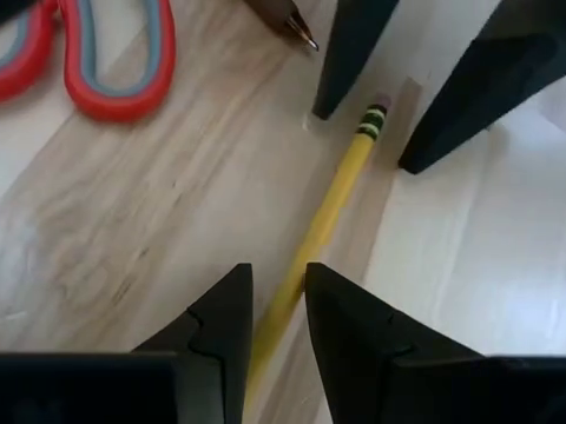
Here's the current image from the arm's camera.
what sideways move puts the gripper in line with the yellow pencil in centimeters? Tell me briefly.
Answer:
0.3 cm left to line up with the yellow pencil.
